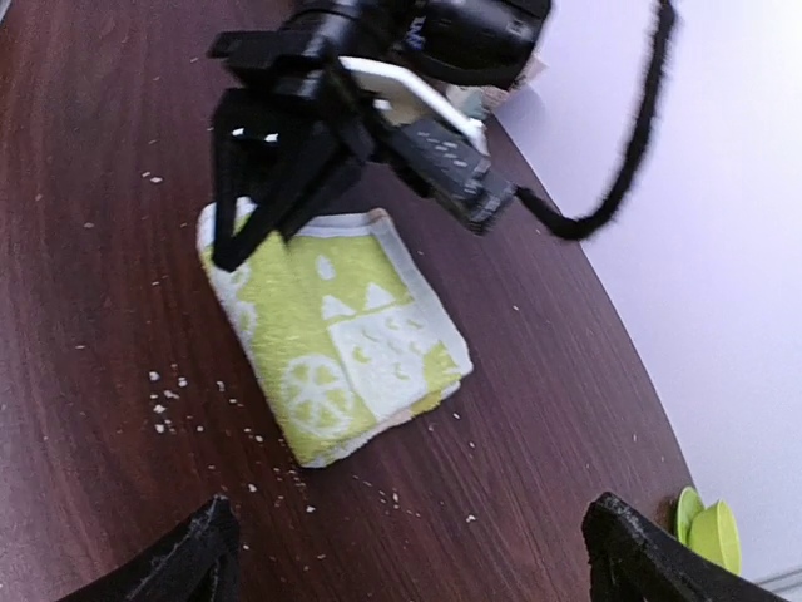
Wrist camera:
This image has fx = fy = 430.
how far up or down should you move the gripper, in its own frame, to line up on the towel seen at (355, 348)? Down by 2.3cm.
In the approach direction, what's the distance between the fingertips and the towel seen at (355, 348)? ~12.6cm.
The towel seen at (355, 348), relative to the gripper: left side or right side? Left.
